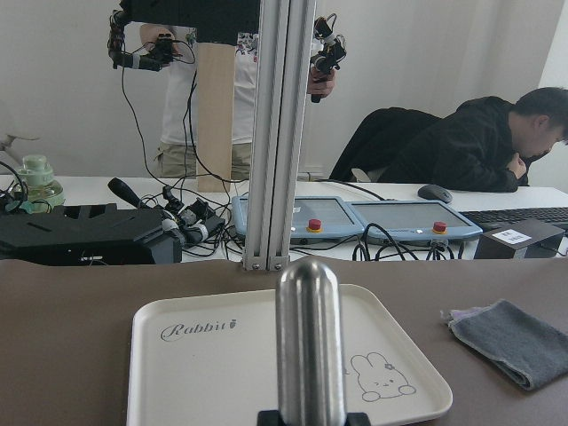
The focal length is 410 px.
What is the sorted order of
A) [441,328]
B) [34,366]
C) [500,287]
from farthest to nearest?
[500,287]
[441,328]
[34,366]

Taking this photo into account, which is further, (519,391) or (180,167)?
(180,167)

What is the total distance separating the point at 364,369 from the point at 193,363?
0.593ft

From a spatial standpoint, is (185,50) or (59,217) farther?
(185,50)

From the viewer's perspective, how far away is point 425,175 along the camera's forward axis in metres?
1.582

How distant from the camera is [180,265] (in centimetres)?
59.7

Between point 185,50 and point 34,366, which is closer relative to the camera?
point 34,366

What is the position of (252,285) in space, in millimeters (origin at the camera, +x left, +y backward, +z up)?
(44, -568, -96)

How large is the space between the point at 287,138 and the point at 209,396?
1.042 ft

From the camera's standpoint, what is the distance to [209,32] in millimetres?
1025

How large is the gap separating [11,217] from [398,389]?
0.620 meters

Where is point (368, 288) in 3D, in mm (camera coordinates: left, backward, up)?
(-121, -593, -105)

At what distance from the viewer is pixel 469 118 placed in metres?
1.517

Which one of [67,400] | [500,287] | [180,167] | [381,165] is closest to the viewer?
[67,400]

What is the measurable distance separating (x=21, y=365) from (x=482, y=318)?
53.2cm

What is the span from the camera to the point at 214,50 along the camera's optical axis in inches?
41.16

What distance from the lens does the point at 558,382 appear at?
45.2 cm

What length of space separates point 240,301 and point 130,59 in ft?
3.049

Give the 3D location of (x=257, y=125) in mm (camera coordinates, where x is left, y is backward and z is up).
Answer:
(34, -529, 115)

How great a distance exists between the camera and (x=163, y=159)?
147.9cm

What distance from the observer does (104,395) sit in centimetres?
38.2

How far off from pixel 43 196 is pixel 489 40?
2299mm

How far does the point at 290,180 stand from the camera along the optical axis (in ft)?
1.841
